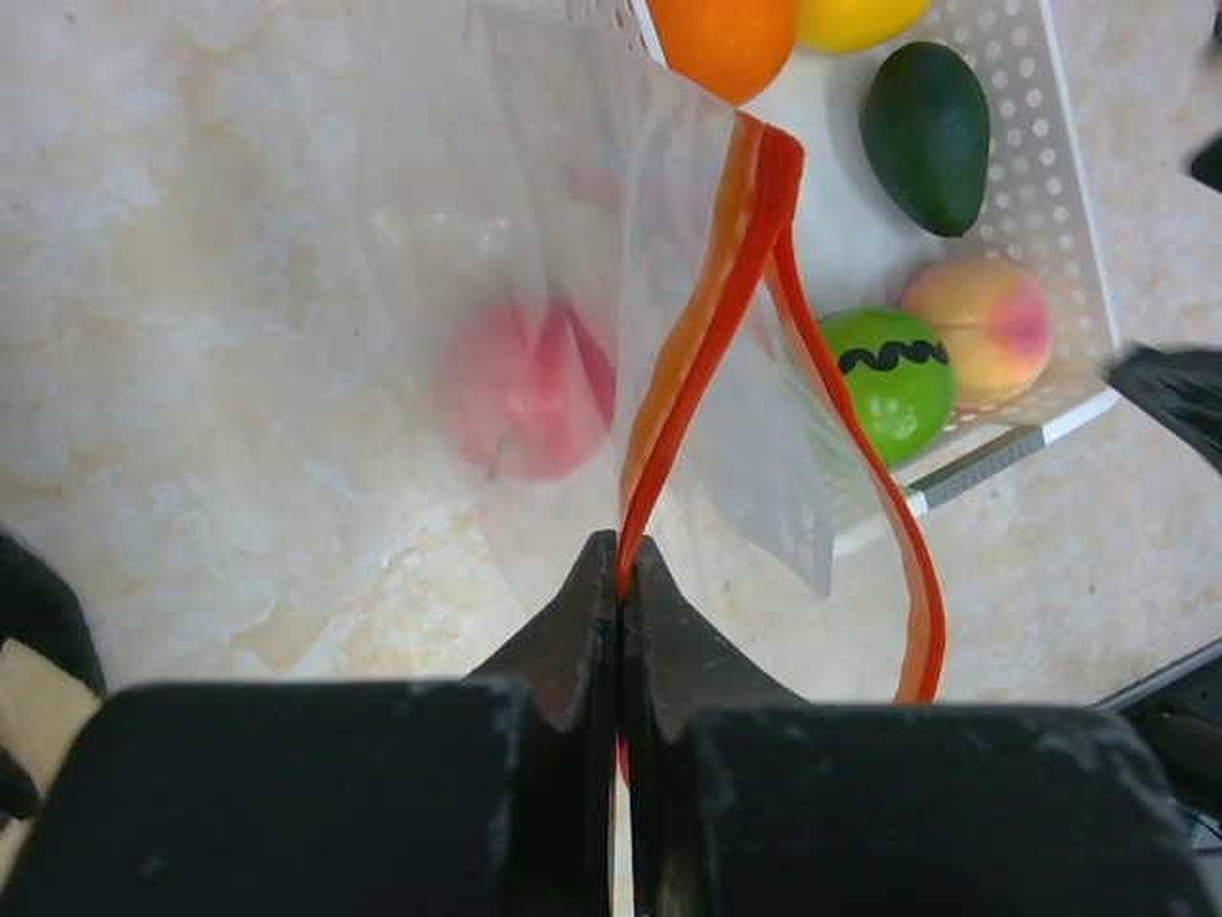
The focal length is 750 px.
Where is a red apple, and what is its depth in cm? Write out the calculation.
Position in the image: (524, 390)
Edge pixels: (524, 310), (524, 478)
Size in the image = 478 - 310 = 168 px
Physical size ≈ 8.3 cm
Distance = focal length * physical size / size in the image = 750 * 8.3 / 168 = 37.1 cm
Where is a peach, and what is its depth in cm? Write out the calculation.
Position in the image: (986, 306)
Edge pixels: (950, 259), (1025, 391)
Size in the image = sqrt((1025 - 950)^2 + (391 - 259)^2) = 152 px
Physical size ≈ 8.0 cm
Distance = focal length * physical size / size in the image = 750 * 8.0 / 152 = 39.5 cm
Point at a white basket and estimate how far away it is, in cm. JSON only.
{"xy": [1037, 224], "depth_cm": 39.8}
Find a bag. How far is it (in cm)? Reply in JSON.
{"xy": [575, 218], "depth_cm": 36.2}
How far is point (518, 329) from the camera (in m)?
0.367
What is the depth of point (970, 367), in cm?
38.4
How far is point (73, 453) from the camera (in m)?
0.310
